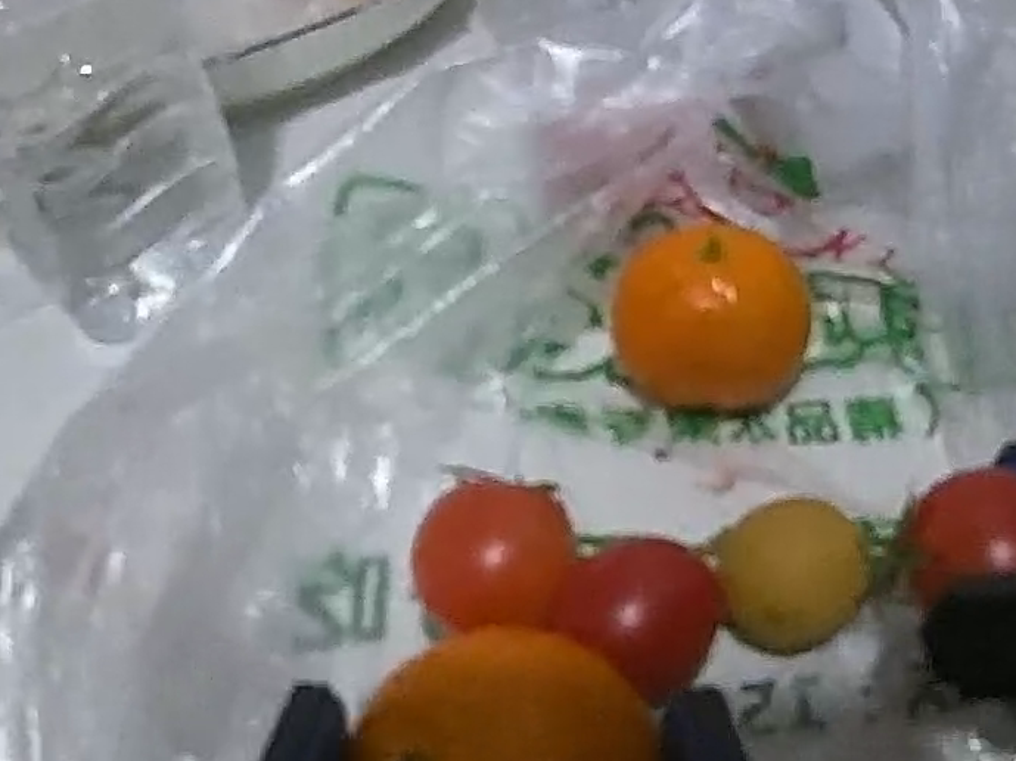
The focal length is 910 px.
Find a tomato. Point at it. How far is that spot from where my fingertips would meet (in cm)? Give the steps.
Where the fingertips would meet: at (496, 723), depth ≈ 13.1 cm
Tomato: at (648, 603), depth ≈ 13.4 cm
Forward = object depth − fingertip depth = 13.4 − 13.1 = 0.3 cm
Right of the fingertips ≈ 2.3 cm
Down from the fingertips ≈ -1.7 cm
Distance = √(forward² + right² + down²) = √(0.3² + 2.3² + (-1.7)²) = 2.9 cm
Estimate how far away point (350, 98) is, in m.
0.31
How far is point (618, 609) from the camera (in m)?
0.13
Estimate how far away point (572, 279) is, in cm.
19.6
